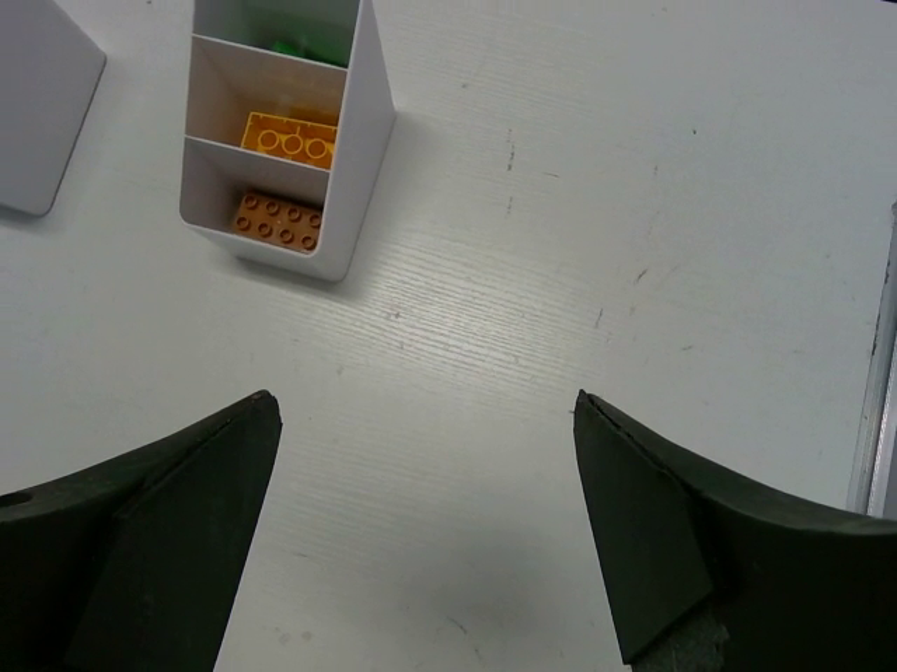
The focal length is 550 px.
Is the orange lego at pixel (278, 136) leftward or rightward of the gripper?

left

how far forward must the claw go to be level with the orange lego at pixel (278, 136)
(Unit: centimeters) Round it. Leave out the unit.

25

